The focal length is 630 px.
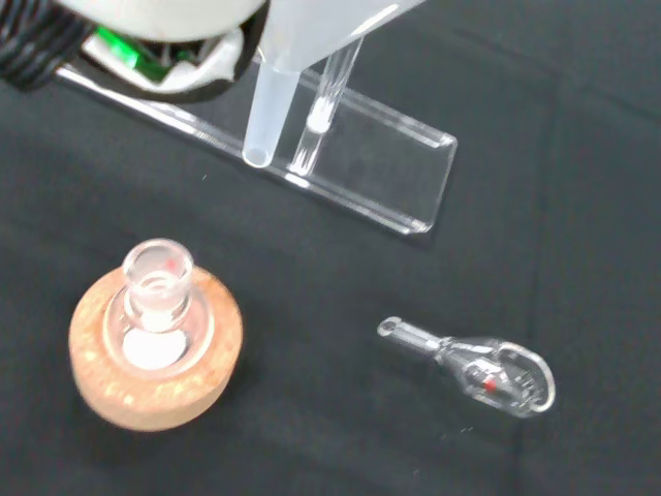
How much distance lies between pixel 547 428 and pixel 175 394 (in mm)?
218

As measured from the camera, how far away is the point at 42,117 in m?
0.386

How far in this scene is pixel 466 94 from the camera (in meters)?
0.521

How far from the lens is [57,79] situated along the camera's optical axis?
1.330 ft

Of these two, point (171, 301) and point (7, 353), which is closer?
point (171, 301)

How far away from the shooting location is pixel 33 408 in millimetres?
297

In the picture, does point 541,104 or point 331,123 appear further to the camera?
point 541,104

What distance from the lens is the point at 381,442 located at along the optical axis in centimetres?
33.7

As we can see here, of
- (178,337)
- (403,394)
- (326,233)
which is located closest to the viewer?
(178,337)

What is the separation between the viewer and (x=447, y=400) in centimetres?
36.3

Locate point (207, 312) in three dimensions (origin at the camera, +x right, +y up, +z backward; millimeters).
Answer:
(-61, -31, -305)

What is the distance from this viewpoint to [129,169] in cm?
38.4

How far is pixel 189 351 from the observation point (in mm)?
300

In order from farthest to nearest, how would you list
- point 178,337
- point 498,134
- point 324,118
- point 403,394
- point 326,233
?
point 498,134 > point 324,118 > point 326,233 > point 403,394 > point 178,337

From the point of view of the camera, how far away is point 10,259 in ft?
1.089

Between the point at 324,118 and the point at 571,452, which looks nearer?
the point at 571,452

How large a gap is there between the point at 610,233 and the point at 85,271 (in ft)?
1.221

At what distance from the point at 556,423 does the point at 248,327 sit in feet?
0.624

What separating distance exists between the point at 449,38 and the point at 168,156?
0.946ft

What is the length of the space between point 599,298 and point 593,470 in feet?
0.411

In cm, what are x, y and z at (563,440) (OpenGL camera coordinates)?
(13.4, -11.2, -37.2)

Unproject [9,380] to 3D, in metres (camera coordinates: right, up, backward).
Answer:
(-0.152, -0.062, -0.300)

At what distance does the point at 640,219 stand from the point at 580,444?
21.2cm
